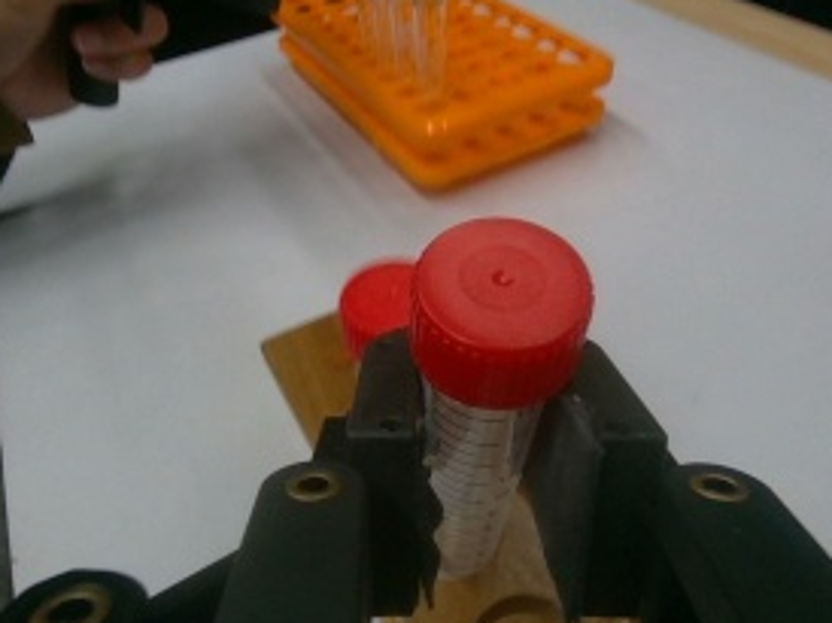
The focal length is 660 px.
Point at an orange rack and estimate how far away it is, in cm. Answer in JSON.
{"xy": [514, 101], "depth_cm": 33.9}
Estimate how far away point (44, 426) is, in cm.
28.4
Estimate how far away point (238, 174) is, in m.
0.40
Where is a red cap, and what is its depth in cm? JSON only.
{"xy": [499, 278], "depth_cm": 7.8}
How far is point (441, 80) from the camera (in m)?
0.33
